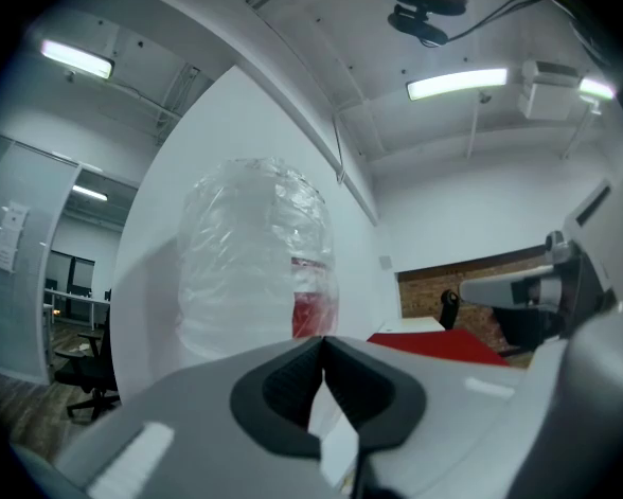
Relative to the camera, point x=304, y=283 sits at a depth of 0.196 metres.
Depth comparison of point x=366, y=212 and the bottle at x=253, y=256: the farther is point x=366, y=212.
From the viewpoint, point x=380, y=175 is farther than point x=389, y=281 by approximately 0.404 metres.
